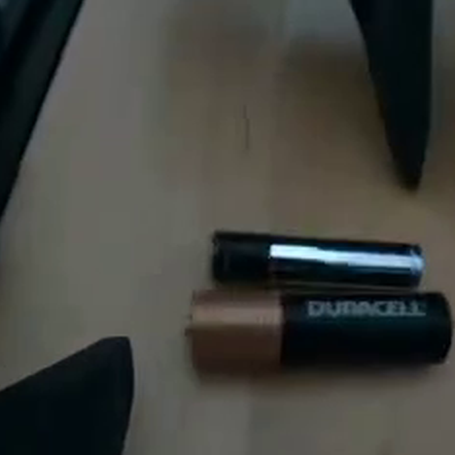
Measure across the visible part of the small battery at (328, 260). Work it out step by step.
Real size ≈ 4.4 cm
Endpoints: (212, 256), (423, 265)
Size in pixels = √((423 - 212)² + (265 - 256)²) = 211 px
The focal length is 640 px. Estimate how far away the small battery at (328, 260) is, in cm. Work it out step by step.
Depth = focal length × real size / size in pixels = 640 × 4.4 / 211 = 13.3 cm
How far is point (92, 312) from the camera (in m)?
0.128
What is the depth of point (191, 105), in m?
0.163
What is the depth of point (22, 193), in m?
0.143
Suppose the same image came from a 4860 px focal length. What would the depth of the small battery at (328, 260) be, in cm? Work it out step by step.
Depth = focal length × real size / size in pixels = 4860 × 4.4 / 211 = 101.3 cm
